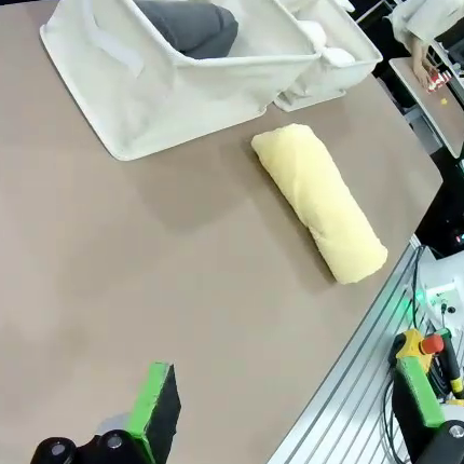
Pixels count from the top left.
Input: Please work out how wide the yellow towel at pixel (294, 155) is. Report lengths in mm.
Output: Maybe 70 millimetres.
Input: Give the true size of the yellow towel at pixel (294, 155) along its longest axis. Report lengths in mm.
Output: Probably 212 millimetres.
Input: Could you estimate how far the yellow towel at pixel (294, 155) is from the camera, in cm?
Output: Looks like 46.5 centimetres.
